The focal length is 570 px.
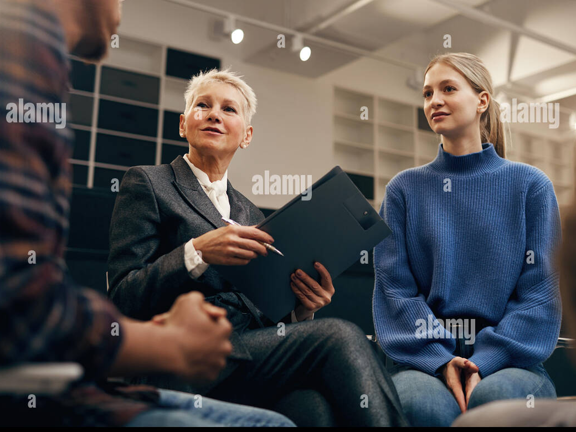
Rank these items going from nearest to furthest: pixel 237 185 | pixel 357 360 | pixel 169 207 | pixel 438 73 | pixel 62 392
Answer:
1. pixel 62 392
2. pixel 357 360
3. pixel 169 207
4. pixel 438 73
5. pixel 237 185

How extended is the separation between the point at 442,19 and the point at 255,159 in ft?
9.47

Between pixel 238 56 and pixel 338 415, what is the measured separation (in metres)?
6.85

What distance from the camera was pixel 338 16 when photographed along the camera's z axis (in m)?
6.34

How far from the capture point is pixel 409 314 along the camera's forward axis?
67.7 inches

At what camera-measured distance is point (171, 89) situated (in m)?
7.05

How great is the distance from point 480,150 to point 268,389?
105 centimetres

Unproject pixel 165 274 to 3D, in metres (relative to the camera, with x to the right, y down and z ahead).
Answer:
(-0.30, 0.15, 1.41)

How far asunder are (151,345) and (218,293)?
88cm

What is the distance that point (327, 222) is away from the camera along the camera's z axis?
148 centimetres

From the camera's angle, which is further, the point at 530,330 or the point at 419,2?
the point at 419,2

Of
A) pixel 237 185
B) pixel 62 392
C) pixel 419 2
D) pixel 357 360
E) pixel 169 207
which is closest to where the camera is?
pixel 62 392

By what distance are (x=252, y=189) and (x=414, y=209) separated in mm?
5849

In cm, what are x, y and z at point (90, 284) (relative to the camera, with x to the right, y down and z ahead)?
(-84, 29, 241)

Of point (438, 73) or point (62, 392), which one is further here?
point (438, 73)

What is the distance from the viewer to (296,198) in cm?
143

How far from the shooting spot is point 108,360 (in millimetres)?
658

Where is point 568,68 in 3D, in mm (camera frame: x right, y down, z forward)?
(3955, -2074, 8066)

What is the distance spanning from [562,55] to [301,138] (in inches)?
146

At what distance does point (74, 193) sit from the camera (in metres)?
2.55

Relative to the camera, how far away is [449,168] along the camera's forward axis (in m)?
1.92

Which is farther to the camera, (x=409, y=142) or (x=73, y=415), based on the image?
(x=409, y=142)

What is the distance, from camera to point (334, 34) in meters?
6.81
